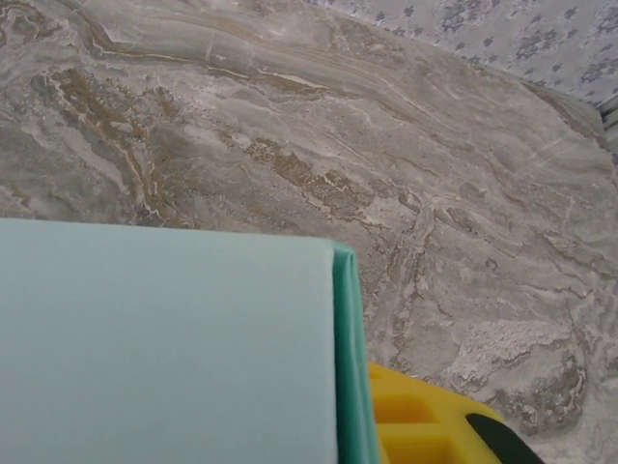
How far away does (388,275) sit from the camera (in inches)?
12.98

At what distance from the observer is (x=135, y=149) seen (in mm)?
292

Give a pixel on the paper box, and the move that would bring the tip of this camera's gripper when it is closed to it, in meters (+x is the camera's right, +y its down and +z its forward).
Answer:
(164, 348), offset (-0.026, -0.016, -0.029)

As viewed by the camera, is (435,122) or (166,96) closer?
(166,96)

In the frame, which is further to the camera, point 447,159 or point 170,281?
point 447,159

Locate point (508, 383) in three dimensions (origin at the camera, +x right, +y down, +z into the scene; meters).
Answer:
(0.177, 0.134, 0.333)

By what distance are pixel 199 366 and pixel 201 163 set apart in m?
0.265

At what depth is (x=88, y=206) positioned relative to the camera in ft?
0.875

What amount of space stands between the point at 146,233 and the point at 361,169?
30.1 centimetres

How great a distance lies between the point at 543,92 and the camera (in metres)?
0.506

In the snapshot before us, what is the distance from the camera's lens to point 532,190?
1.413 feet

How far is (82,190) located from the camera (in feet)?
0.882

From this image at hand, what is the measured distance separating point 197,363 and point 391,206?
0.311 metres

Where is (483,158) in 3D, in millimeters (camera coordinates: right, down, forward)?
(194, -83, 421)

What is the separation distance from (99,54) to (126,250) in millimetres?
312

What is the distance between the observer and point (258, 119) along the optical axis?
339 mm

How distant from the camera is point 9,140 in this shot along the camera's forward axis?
0.865 feet

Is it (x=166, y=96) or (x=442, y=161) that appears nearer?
(x=166, y=96)
